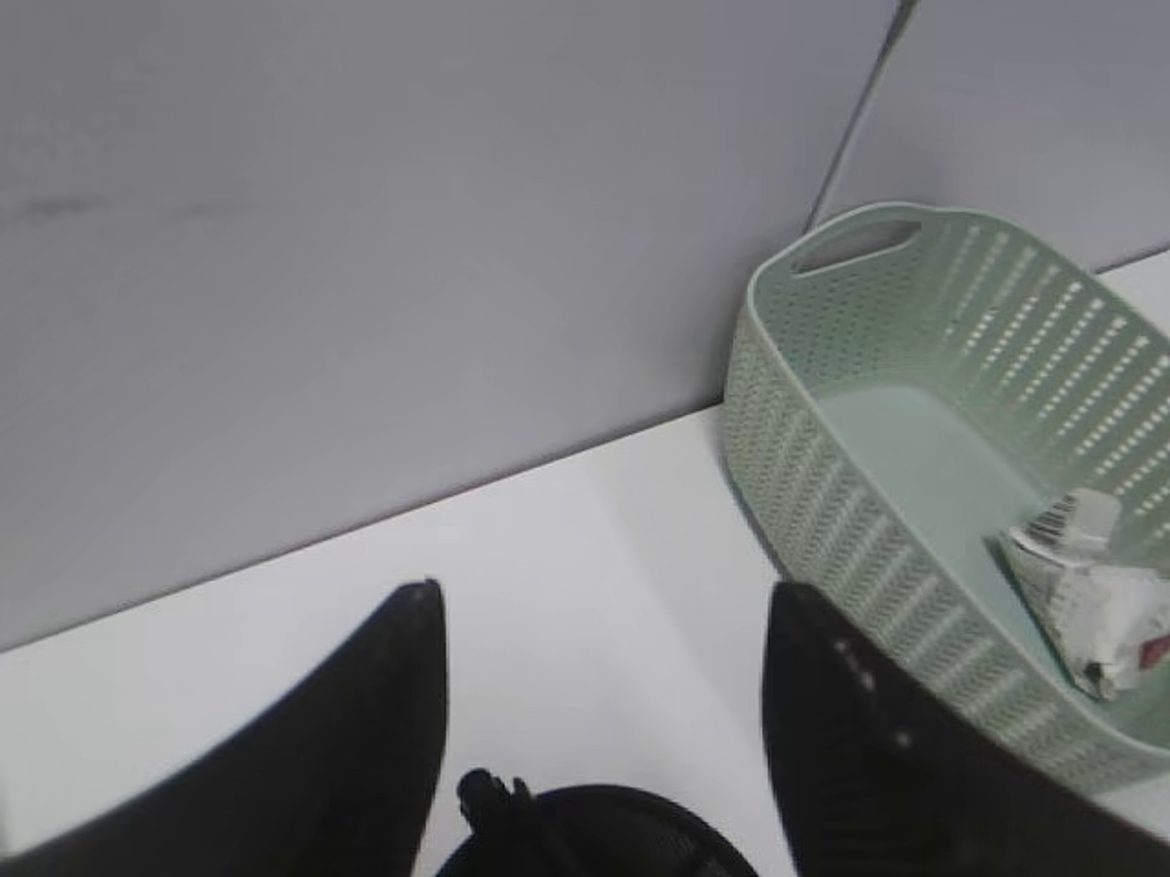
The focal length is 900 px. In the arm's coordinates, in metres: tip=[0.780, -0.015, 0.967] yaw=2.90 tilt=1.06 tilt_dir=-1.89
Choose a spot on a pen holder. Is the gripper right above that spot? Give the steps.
Pen holder: at (604, 843)
Going straight down, the gripper lands at: (535, 837)
Error right in the image: about 0.016 m
Error up in the image: about 0.002 m
Image right, in the arm's axes = (cos(yaw), sin(yaw)) = (cos(2.90), sin(2.90)) = (-0.971, 0.239)
Image up, in the arm's axes = (-sin(yaw), cos(yaw)) = (-0.239, -0.971)
Move = error right * image right + error up * image up = 0.016 * (-0.971, 0.239) + 0.002 * (-0.239, -0.971) = (-0.016, 0.002) m
Target = tip + move = (0.780, -0.015) + (-0.016, 0.002) = (0.764, -0.013) m
Distance to move = sqrt((-0.016)^2 + 0.002^2) = 0.016 m
Lined up (within 0.02 m)? 0.016 < 0.02, so yes
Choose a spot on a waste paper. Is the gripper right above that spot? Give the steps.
Waste paper: at (1088, 585)
Going straight down, the gripper lands at: (535, 837)
Error right in the image: about 0.206 m
Error up in the image: about 0.110 m
Image right, in the arm's axes = (cos(yaw), sin(yaw)) = (cos(2.90), sin(2.90)) = (-0.971, 0.239)
Image up, in the arm's axes = (-sin(yaw), cos(yaw)) = (-0.239, -0.971)
Move = error right * image right + error up * image up = 0.206 * (-0.971, 0.239) + 0.110 * (-0.239, -0.971) = (-0.226, -0.058) m
Target = tip + move = (0.780, -0.015) + (-0.226, -0.058) = (0.554, -0.073) m
Distance to move = sqrt((-0.226)^2 + (-0.058)^2) = 0.233 m
Lined up (within 0.02 m)? 0.233 >= 0.02, so no
